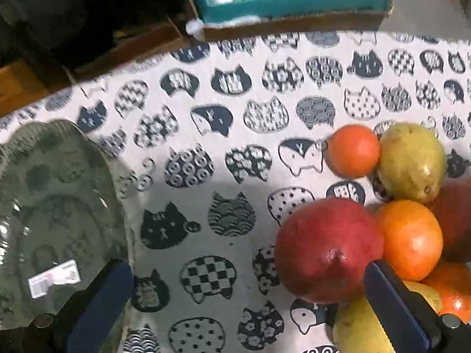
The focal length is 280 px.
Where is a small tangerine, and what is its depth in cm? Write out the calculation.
Location: (353, 150)
Edges: (353, 124), (353, 179)
Span in the image = 179 − 124 = 55 px
Physical span ≈ 4.6 cm
Distance from the camera = focal length × physical span ÷ span in the image = 280 × 4.6 ÷ 55 = 23.4 cm
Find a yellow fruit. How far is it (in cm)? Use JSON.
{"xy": [366, 333], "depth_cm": 14.7}
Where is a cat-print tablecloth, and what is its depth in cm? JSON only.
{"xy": [229, 126], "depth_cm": 24.9}
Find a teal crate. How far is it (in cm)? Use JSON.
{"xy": [294, 4], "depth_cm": 36.5}
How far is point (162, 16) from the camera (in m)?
0.611
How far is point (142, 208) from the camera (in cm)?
21.5
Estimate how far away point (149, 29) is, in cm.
61.0
